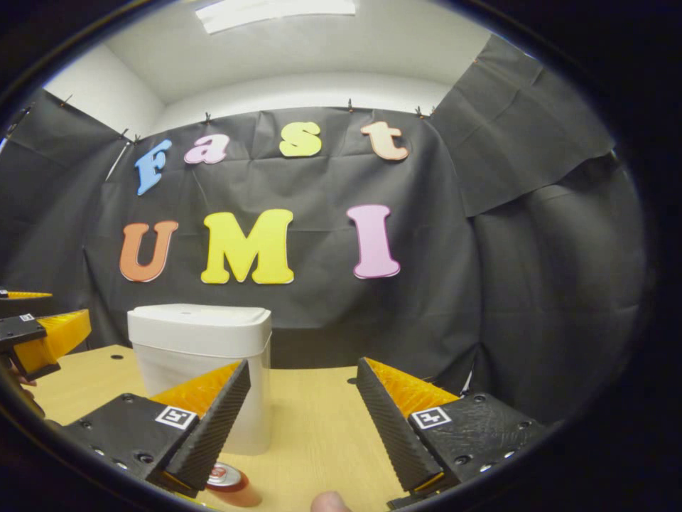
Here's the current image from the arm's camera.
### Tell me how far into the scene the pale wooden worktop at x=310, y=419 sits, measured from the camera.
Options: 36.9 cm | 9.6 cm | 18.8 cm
36.9 cm

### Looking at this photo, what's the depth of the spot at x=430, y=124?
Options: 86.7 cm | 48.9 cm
86.7 cm

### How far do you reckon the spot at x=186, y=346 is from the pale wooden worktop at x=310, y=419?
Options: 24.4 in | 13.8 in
13.8 in

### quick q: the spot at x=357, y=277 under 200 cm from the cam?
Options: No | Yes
Yes

